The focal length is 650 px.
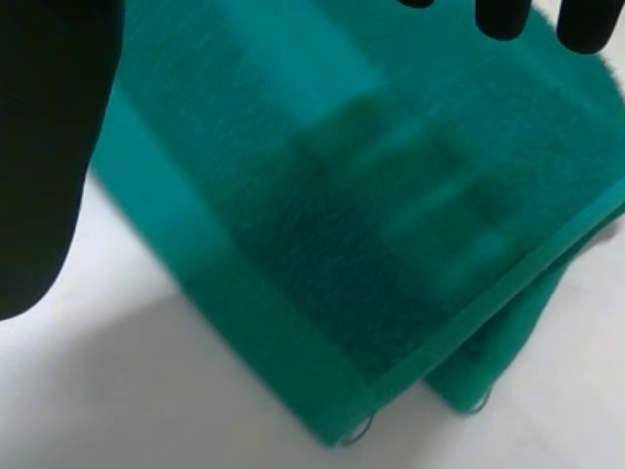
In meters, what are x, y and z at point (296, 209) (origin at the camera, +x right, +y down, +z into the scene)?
(-0.005, -0.008, 0.201)

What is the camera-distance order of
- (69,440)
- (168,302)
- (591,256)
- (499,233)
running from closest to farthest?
(69,440), (168,302), (499,233), (591,256)

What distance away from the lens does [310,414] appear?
0.167 m

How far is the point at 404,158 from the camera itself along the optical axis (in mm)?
220

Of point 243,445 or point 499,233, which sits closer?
point 243,445

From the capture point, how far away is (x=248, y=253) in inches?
7.52

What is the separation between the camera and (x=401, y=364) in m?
0.181

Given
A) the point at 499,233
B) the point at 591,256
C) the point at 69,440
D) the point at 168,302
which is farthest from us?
the point at 591,256

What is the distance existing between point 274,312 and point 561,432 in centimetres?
9.8

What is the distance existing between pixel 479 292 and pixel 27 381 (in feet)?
0.416

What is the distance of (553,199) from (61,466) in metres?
0.175

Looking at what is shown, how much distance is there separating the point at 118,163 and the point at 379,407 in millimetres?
104

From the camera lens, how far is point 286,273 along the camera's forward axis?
190 mm

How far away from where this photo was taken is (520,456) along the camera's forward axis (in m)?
0.181

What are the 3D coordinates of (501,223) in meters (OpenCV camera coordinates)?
(0.064, -0.004, 0.216)

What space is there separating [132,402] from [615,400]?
15.9 centimetres

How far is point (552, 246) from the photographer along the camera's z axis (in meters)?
0.215

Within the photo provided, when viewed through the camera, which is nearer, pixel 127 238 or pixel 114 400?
pixel 114 400

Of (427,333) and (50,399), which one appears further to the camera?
(427,333)

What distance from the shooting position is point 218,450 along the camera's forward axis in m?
0.154

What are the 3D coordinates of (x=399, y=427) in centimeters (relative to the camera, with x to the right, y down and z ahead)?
(2.4, 5.3, 17.4)

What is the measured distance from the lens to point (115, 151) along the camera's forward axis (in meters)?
0.201

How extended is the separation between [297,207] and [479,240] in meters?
0.061
